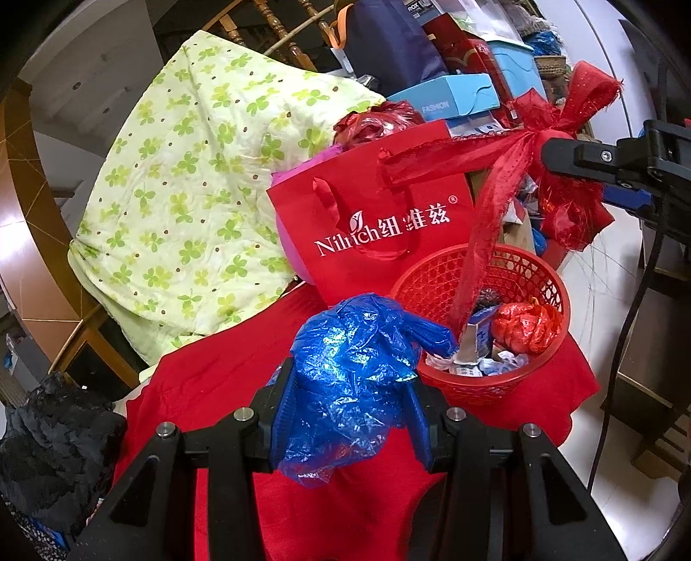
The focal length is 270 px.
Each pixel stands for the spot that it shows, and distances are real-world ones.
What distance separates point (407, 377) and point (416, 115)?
0.579 metres

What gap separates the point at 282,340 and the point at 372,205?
42.7 cm

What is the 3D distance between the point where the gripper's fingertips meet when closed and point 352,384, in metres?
0.028

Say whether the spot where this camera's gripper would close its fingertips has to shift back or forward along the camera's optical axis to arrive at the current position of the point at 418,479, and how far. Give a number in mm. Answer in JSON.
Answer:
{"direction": "forward", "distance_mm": 139}

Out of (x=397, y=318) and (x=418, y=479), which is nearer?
(x=397, y=318)

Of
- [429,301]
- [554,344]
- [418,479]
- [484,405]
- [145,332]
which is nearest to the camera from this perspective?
[554,344]

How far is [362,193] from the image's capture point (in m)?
0.426

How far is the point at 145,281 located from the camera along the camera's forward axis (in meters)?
0.922

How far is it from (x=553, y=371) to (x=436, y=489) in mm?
261

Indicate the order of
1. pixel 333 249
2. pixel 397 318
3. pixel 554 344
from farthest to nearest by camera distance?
pixel 333 249, pixel 554 344, pixel 397 318

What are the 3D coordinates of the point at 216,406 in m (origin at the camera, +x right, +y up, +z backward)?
(-0.330, -0.287, -0.580)

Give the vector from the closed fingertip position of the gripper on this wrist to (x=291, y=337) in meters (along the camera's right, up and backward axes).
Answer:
(-0.137, -0.076, -0.543)

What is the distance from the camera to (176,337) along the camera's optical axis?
1012mm

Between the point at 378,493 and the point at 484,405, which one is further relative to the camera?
the point at 484,405

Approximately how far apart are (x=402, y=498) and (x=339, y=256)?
432 millimetres

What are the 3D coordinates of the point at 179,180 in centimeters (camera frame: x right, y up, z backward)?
(-71.8, 49.9, -91.0)

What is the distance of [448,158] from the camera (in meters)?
0.143

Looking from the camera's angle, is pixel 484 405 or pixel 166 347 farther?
pixel 166 347

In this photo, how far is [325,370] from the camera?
0.105 meters

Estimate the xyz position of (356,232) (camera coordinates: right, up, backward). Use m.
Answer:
(0.022, 0.115, -0.479)

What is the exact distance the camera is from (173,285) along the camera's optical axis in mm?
972

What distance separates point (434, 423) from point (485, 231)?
9.0 centimetres

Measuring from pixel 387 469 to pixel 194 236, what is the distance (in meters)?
1.110

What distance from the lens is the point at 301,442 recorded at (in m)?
0.105

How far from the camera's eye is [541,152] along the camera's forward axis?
8.8 cm

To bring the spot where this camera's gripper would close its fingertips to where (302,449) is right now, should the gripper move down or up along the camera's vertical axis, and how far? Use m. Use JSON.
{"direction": "down", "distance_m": 0.036}

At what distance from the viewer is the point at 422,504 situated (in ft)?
0.775
